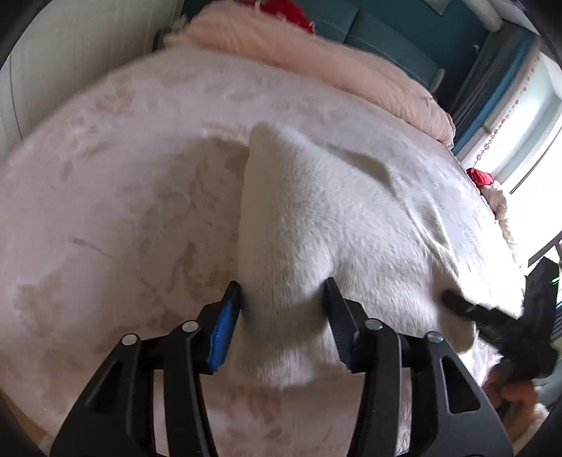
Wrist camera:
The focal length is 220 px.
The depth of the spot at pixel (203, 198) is 0.19 m.
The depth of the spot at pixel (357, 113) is 0.57 m.
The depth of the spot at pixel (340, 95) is 0.64 m.
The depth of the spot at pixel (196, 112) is 0.28 m.
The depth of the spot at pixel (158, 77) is 0.32 m.
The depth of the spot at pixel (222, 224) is 0.18 m.
